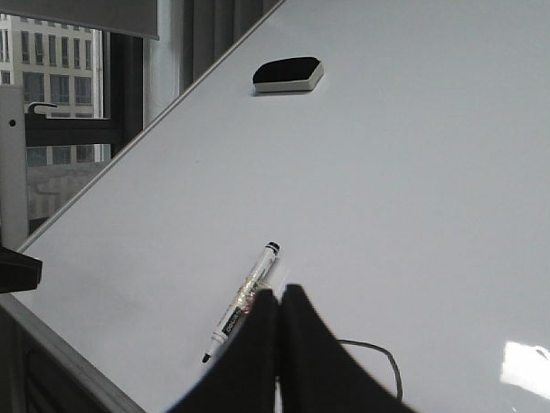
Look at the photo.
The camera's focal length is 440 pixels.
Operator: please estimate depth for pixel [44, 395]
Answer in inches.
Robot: 26.9
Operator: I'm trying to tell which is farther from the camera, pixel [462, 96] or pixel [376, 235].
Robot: pixel [462, 96]
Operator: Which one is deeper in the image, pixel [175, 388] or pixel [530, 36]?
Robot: pixel [530, 36]
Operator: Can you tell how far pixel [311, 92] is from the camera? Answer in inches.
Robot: 27.0
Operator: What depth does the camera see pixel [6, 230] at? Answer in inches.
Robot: 26.4
